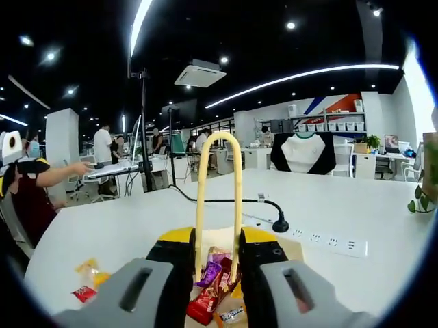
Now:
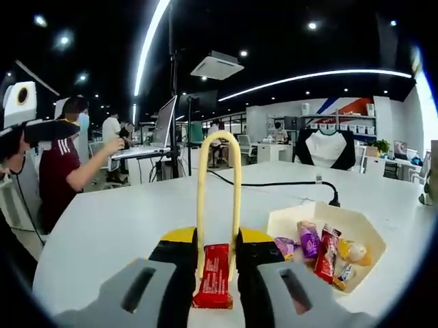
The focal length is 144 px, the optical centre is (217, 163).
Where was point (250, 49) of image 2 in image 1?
[231, 55]
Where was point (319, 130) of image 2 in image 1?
[295, 134]
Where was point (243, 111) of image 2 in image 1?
[231, 117]
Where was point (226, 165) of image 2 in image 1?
[215, 172]
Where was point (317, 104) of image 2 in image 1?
[305, 105]
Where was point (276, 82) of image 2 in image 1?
[260, 86]
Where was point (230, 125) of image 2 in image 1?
[219, 131]
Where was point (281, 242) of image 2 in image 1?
hidden
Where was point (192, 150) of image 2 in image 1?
[176, 160]
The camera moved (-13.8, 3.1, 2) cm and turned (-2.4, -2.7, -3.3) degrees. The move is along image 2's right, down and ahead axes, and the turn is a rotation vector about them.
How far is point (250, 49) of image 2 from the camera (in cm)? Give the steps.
Match in image 1: (231, 55)
Lens distortion: too large to triangulate
Estimated depth ≈ 230.1 cm
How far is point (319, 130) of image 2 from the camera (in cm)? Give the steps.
Match in image 1: (295, 134)
Lens distortion: too large to triangulate
Estimated depth ≈ 83.9 cm
